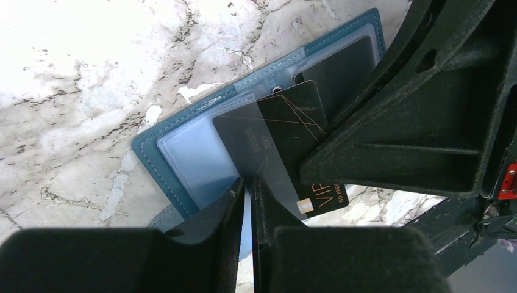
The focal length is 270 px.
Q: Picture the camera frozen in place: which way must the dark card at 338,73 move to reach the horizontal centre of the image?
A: left
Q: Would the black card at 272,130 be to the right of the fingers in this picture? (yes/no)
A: yes
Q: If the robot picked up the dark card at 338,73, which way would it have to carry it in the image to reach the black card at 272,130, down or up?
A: down
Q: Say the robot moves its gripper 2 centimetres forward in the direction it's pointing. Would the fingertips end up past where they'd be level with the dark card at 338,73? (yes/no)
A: no
